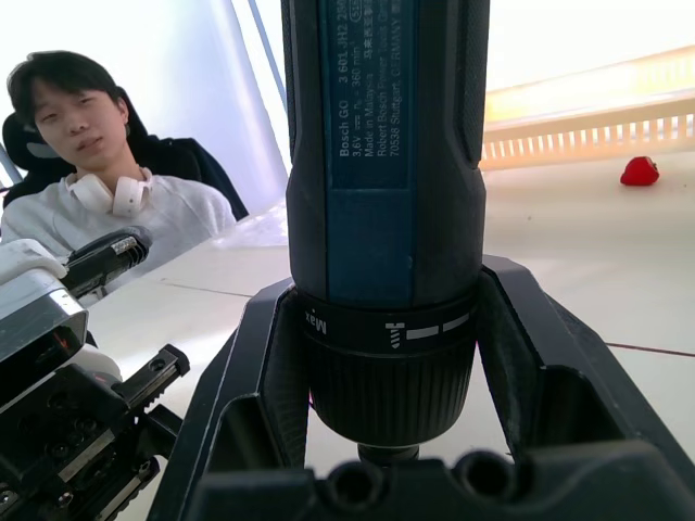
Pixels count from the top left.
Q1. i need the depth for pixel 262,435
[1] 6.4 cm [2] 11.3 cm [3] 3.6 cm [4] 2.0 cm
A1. 1

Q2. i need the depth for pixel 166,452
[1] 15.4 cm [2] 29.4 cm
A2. 1

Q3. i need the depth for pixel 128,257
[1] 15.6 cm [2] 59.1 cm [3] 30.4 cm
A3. 1

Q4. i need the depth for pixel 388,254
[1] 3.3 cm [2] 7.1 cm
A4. 2

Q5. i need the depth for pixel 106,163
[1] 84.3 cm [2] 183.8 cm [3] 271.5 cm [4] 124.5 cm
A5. 1

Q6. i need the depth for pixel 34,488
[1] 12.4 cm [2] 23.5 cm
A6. 1

